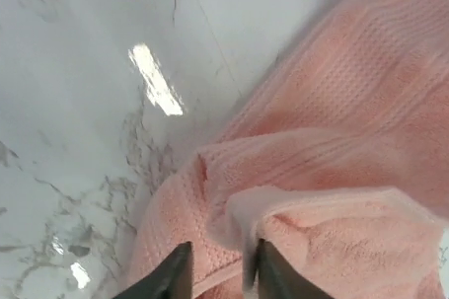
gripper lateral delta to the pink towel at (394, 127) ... right: 0.095 m
